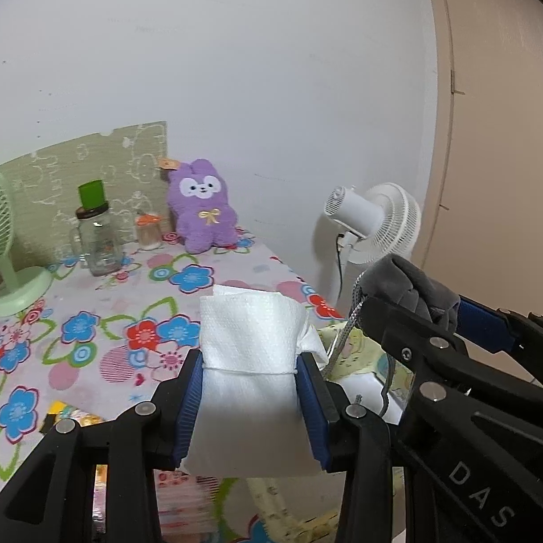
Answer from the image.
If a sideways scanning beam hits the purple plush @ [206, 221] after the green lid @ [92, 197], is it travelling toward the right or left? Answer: Right.
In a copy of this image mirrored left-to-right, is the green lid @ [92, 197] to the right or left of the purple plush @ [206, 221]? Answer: Right.
